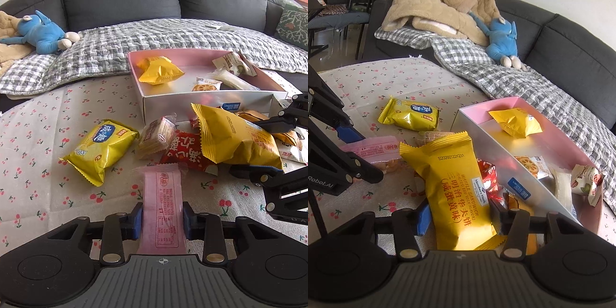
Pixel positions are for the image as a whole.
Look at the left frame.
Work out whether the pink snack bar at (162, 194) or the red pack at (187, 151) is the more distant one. The red pack.
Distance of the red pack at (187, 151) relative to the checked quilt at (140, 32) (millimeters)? 426 millimeters.
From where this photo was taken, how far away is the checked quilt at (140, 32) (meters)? 0.417 meters.
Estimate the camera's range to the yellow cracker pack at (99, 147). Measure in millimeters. 187 millimeters.
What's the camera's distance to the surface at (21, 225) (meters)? 0.150 meters.
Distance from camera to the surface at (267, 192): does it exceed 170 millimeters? No.
